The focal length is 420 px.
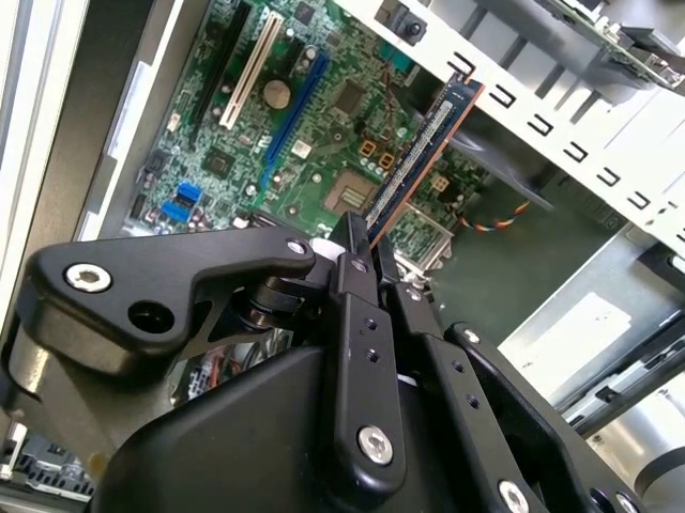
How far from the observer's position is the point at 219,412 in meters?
0.063

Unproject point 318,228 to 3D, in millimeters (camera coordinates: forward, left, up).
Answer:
(376, 20, 24)

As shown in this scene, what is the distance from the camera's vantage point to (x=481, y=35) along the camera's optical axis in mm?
309

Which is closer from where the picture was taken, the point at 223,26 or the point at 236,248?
the point at 236,248

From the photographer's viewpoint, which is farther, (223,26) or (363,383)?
(223,26)

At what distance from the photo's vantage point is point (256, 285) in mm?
98

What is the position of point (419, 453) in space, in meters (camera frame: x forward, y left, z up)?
(0.073, -0.014, -0.035)

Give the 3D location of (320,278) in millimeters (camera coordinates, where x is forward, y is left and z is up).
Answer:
(110, 5, -6)

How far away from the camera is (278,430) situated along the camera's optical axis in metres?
0.066

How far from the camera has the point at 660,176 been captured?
37.3cm

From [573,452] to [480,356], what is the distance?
29 mm

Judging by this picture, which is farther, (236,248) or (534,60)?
(534,60)

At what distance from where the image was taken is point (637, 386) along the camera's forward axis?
0.270 m

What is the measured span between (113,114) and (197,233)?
0.119m

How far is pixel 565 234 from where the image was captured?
0.257m

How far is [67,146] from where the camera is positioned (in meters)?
0.183

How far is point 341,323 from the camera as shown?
0.088 m

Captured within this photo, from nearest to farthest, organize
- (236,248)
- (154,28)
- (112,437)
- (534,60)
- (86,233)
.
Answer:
(112,437), (236,248), (154,28), (86,233), (534,60)

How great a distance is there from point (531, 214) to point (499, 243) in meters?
0.031

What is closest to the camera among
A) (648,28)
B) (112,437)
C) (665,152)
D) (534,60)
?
(112,437)

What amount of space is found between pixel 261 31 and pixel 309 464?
304 millimetres

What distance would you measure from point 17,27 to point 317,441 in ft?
0.620

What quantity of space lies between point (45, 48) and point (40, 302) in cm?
15.1
